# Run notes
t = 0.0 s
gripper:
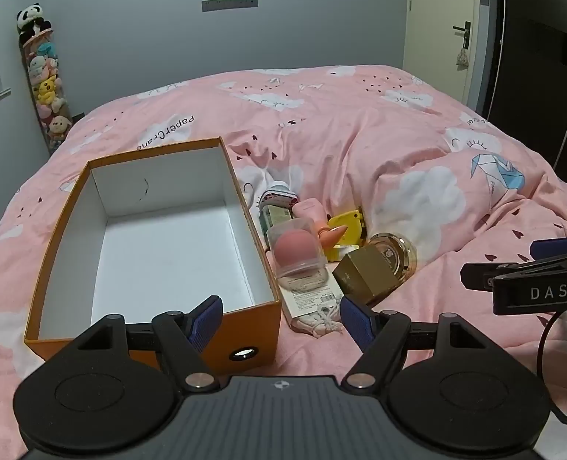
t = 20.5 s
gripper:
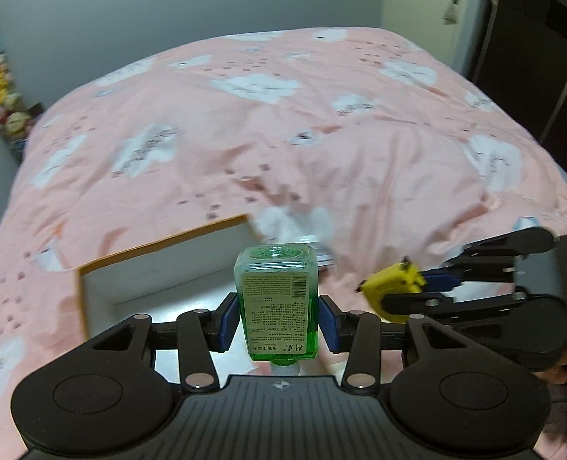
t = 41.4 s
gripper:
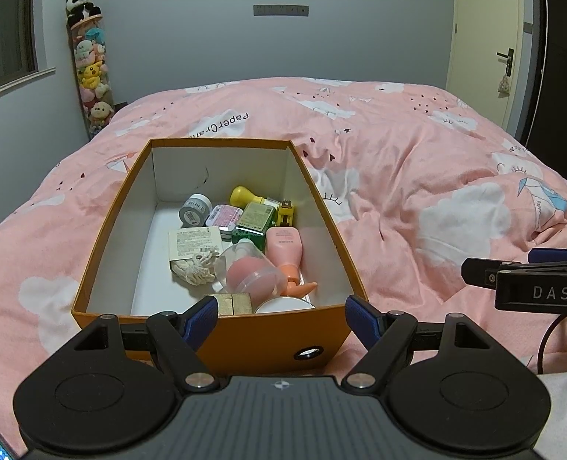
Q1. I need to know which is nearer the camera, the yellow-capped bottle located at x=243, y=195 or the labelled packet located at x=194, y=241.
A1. the labelled packet

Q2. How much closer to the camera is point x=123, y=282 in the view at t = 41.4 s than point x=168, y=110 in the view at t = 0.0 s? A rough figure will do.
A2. 40 centimetres

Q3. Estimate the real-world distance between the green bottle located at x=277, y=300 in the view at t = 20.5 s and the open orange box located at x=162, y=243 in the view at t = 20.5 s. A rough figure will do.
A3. about 19 centimetres

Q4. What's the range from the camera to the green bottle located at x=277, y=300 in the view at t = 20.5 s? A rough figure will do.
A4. about 14 centimetres

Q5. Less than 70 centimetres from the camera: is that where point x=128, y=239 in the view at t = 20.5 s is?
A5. yes

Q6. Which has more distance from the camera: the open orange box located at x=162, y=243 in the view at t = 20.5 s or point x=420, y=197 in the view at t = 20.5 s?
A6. point x=420, y=197 in the view at t = 20.5 s

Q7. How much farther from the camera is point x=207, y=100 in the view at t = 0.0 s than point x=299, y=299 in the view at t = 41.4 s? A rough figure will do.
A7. 38 centimetres

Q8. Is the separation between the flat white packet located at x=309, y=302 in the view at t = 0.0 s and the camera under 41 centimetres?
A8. yes

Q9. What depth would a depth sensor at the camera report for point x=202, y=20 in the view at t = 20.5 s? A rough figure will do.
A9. about 140 centimetres

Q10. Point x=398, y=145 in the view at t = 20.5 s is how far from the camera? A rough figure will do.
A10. about 38 centimetres

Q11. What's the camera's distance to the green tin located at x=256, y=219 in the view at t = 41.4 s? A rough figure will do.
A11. about 37 centimetres

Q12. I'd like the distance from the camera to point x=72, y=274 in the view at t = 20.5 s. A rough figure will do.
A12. about 32 centimetres

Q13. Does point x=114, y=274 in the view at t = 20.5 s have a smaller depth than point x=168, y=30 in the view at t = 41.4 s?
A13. yes

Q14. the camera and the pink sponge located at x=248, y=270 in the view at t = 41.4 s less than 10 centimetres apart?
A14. no

